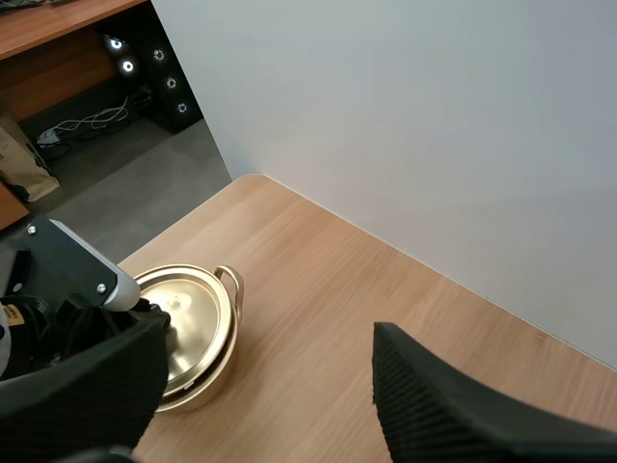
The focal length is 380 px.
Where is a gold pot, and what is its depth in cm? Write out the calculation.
Location: (202, 333)
Edges: (187, 265), (208, 399)
Apparent size = √((208 - 187)² + (399 - 265)²) = 136 px
Physical size ≈ 16.7 cm
Depth = focal length · physical size / apparent size = 380 · 16.7 / 136 = 46.7 cm
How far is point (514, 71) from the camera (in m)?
0.285
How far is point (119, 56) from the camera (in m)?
2.285
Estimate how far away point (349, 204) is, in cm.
57.7
